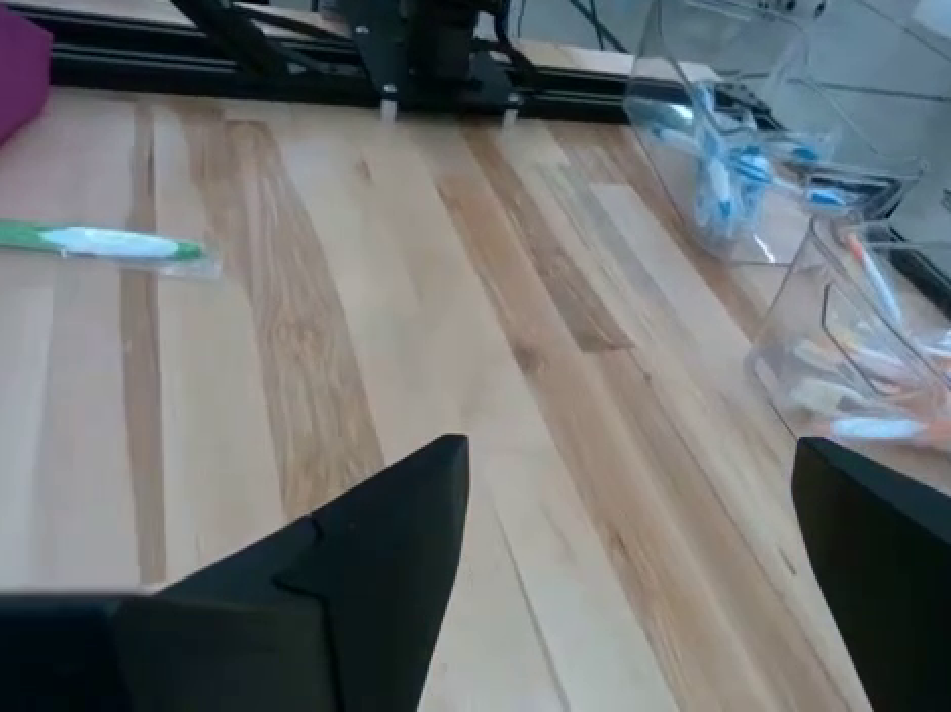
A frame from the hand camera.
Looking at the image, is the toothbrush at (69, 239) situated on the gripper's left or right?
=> left
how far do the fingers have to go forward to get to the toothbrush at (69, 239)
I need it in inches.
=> 9.7
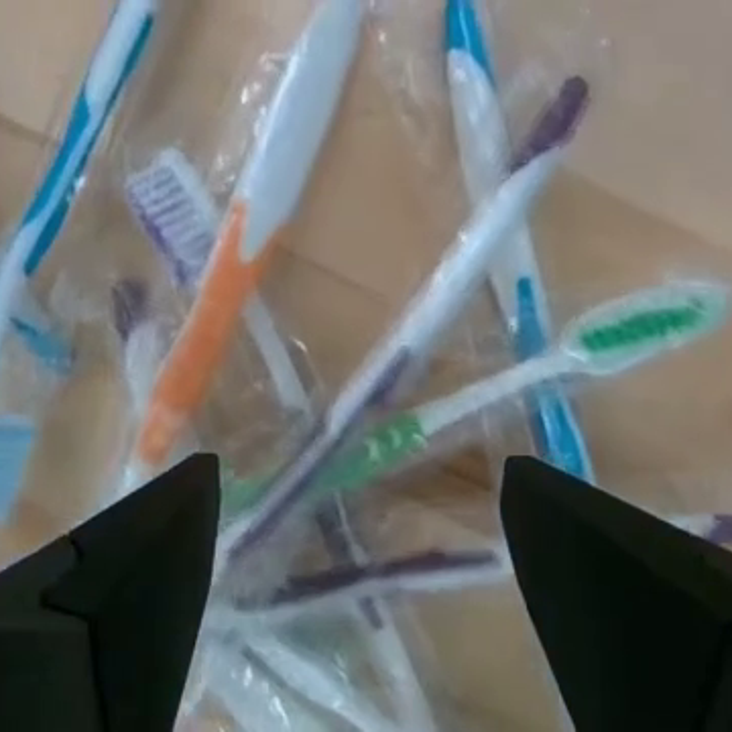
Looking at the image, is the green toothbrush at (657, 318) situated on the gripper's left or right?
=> right
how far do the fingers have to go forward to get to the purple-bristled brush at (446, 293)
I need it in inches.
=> 1.9
